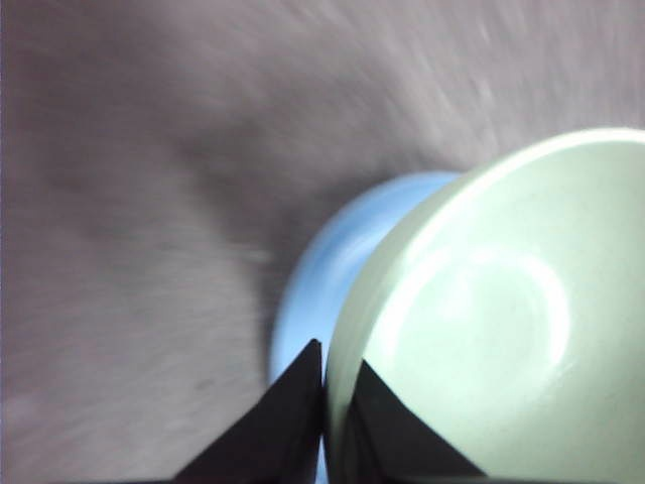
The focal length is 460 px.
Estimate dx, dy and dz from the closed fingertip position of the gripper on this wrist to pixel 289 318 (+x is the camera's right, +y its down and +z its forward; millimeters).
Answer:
(-21, 9, 107)

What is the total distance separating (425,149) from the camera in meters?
0.29

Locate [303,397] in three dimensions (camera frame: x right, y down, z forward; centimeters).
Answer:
(-0.5, 3.1, 9.0)

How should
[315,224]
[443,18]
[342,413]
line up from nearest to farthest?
[342,413]
[315,224]
[443,18]

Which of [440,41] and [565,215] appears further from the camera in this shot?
[440,41]

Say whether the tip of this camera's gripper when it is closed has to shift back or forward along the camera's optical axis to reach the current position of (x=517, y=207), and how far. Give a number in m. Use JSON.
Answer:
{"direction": "forward", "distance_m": 0.029}

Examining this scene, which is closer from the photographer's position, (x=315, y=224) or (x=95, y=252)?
(x=95, y=252)

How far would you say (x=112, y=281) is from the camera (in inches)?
8.77

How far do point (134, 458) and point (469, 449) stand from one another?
0.510ft

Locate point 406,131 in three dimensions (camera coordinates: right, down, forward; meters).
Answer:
(0.048, -0.070, 0.289)

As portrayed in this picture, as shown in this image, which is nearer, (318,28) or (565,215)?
(565,215)

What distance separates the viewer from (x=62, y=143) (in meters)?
0.22

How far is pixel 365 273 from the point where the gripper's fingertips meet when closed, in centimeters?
2.4

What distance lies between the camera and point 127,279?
8.86 inches

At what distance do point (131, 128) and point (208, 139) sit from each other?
0.123 ft

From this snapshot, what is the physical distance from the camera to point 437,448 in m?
0.07

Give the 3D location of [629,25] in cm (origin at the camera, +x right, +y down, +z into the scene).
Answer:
(24.2, -17.6, 36.9)

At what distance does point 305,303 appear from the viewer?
238 mm

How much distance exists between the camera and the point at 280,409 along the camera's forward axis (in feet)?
0.28

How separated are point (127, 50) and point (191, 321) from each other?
0.14 metres

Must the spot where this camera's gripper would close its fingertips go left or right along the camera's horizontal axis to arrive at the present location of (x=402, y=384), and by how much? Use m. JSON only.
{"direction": "right", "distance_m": 0.025}

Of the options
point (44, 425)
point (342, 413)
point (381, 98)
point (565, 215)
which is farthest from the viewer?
point (381, 98)

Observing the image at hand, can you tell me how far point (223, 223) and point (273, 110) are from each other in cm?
7.1

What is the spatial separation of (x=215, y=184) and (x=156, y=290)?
63 millimetres

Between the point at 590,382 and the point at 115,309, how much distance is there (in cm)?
20.8

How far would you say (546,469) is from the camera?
16.5 cm

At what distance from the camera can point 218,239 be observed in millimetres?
242
